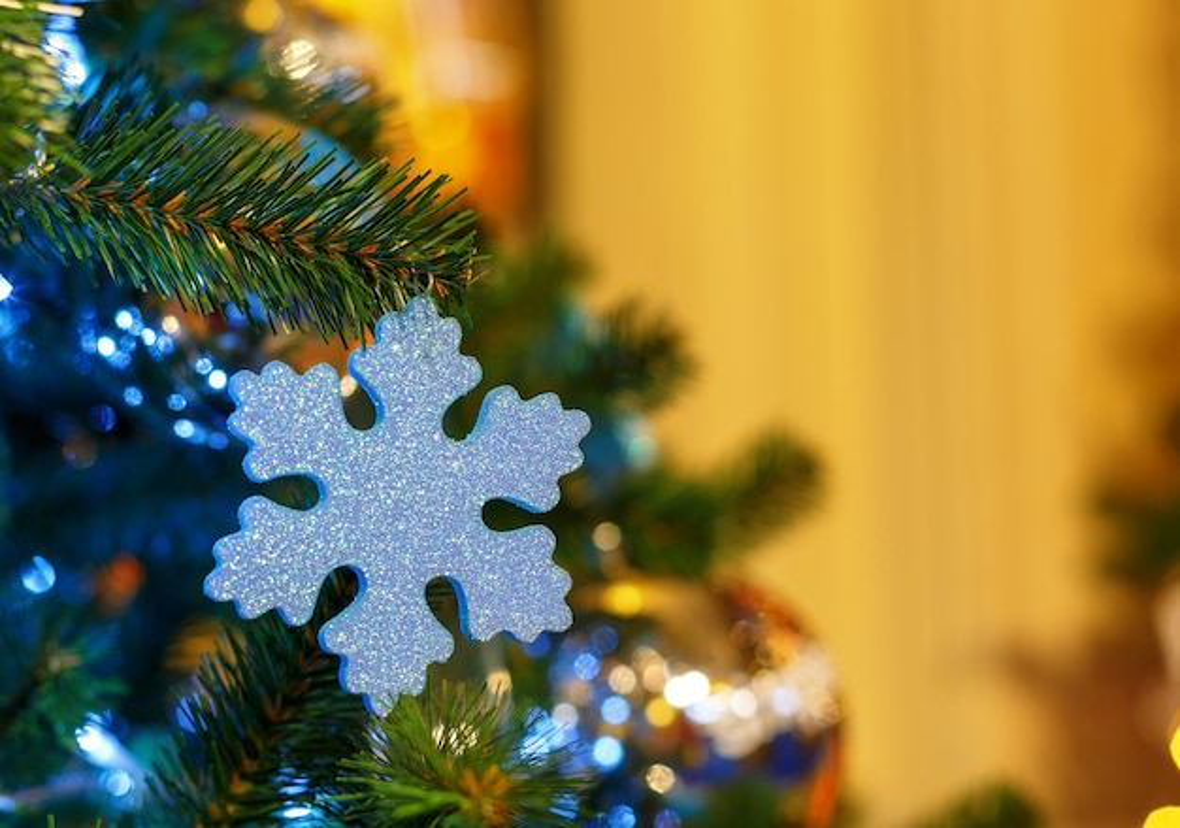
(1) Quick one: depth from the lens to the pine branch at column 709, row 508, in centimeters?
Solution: About 66.4 centimeters from the camera.
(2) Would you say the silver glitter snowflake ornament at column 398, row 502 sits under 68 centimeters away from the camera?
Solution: Yep.
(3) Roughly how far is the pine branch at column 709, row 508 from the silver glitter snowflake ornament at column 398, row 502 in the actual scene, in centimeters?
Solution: Roughly 22.7 centimeters.
